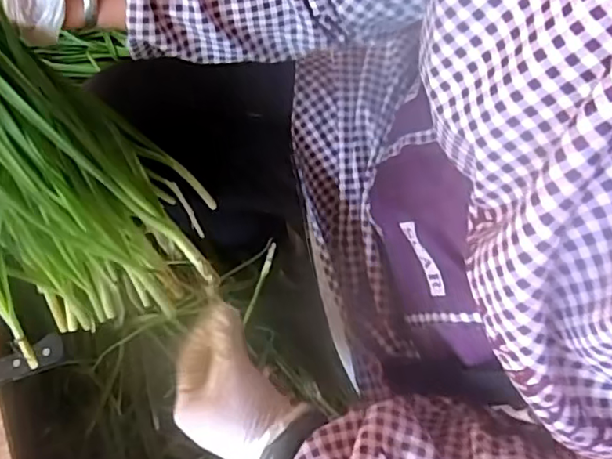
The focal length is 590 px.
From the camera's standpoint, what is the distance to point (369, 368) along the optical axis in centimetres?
53.0

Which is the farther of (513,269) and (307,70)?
(307,70)

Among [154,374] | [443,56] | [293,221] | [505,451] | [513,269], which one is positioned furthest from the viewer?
[293,221]

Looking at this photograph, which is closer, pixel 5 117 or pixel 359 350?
pixel 5 117

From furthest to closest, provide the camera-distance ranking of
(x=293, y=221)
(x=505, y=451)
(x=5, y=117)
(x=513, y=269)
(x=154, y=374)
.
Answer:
(x=293, y=221), (x=154, y=374), (x=505, y=451), (x=5, y=117), (x=513, y=269)

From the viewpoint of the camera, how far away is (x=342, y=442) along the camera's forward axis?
1.307 feet

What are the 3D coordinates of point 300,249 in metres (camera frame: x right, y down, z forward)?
(-0.011, 0.025, 0.833)

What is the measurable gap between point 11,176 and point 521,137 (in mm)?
306

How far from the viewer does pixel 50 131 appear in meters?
0.360

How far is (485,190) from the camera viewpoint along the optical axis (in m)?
0.319

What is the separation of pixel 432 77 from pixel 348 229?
24.2cm

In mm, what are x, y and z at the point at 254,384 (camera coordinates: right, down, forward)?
(-39, 108, 430)

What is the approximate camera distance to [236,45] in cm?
43.0

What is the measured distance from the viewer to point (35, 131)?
1.194 feet

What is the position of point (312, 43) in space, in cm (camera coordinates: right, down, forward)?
(0.4, -14.6, 44.7)

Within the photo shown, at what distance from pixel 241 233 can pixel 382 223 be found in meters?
0.351

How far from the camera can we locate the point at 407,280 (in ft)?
1.522

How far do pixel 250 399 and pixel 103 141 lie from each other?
209 millimetres

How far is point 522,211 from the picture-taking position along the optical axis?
26.1 cm

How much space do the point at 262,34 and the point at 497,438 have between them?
12.55 inches

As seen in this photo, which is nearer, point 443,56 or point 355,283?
point 443,56

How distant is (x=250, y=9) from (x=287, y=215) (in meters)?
0.430

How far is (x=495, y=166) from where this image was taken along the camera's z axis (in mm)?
302
